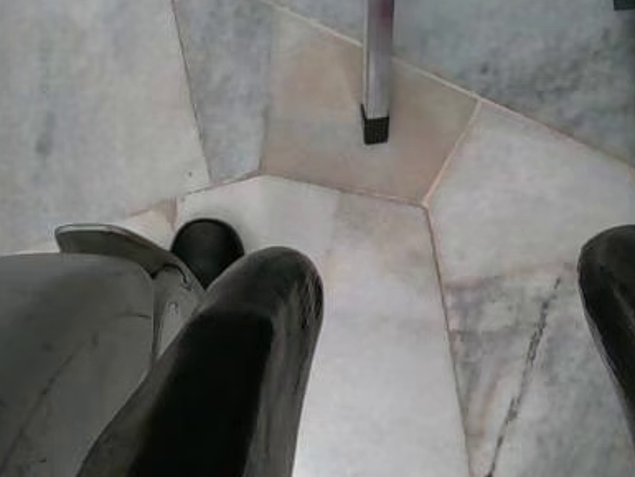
### How much distance separates the camera from point column 263, row 236?
approximately 0.614 metres

### Given 1.5 metres, is point column 378, row 136 nearer the camera than that? Write 1 for yes and 0 for no.
1

### Distance of point column 263, row 236 relative to point column 446, row 155?
approximately 0.185 metres

### Taking 0.4 metres as the threshold, is point column 343, row 294 beyond it from the camera? Write 1 for yes and 0 for no.
1

### Determine whether point column 404, row 413 is positioned at a distance of less than 1 metre from the camera. Write 1 for yes and 0 for no.
1

### the depth at point column 119, row 40?
approximately 0.605 metres

### What's the depth of point column 446, row 155 in this frame?
approximately 0.617 metres

